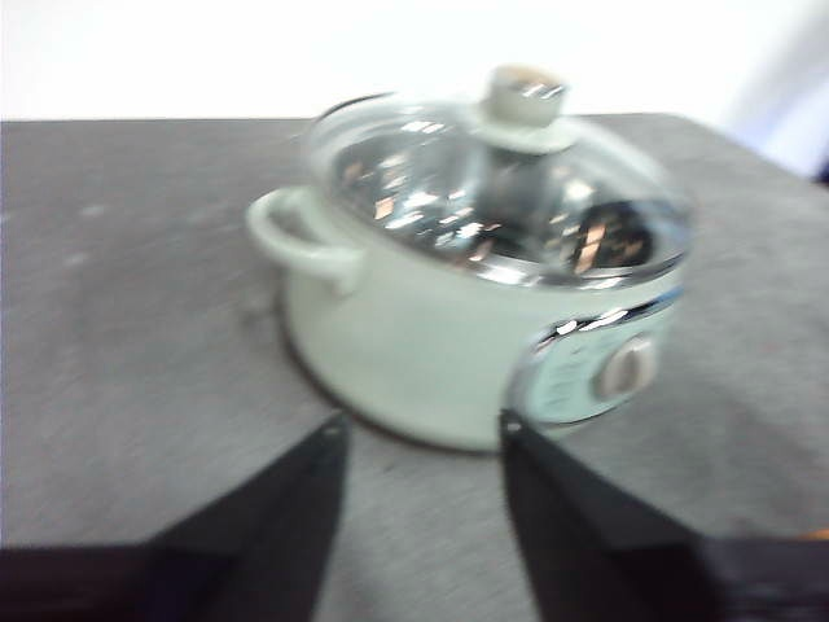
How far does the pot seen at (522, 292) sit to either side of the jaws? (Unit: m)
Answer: 0.046 m to the right, roughly.
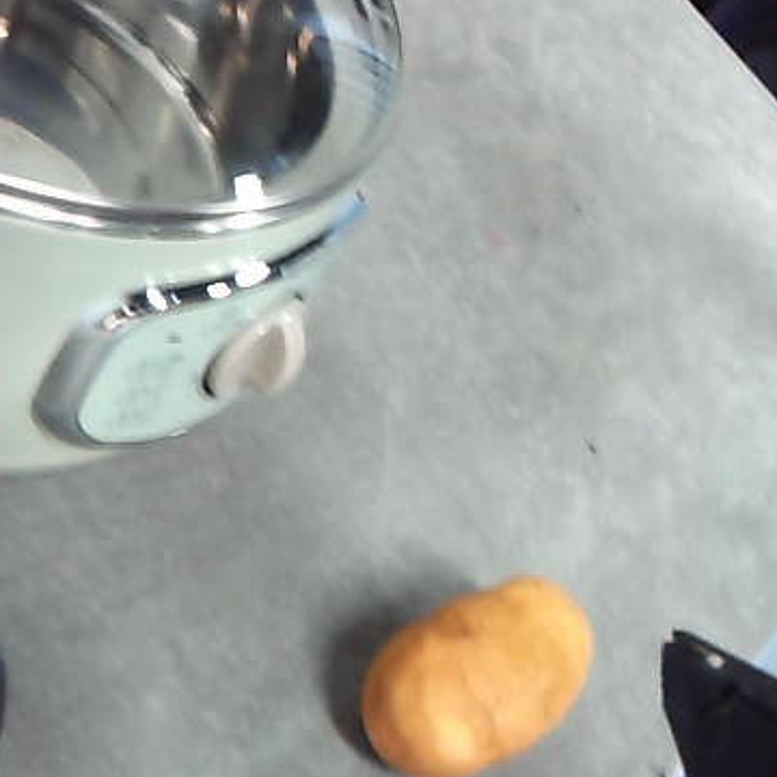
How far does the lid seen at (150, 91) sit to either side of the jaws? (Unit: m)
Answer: 0.074 m to the left, roughly.
